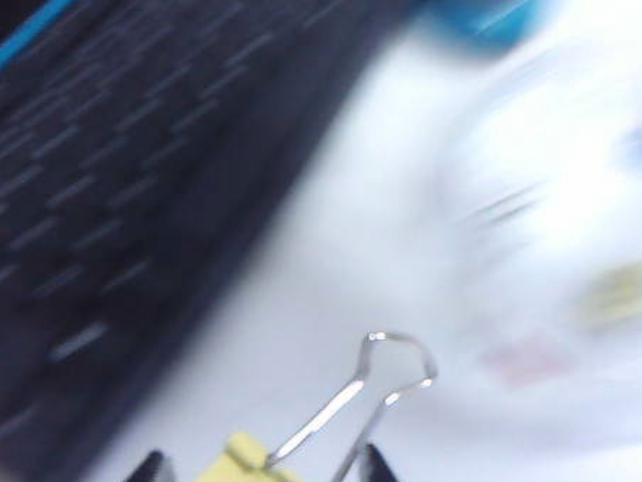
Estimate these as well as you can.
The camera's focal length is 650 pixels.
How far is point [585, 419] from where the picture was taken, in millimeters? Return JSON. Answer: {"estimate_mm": 203}
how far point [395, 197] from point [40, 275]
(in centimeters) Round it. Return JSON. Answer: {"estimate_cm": 13}
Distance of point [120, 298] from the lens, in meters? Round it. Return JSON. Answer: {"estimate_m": 0.22}
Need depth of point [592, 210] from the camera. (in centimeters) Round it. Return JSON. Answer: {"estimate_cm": 24}
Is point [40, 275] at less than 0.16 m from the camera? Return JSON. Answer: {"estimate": false}
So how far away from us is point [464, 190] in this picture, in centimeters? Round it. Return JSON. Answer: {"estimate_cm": 25}
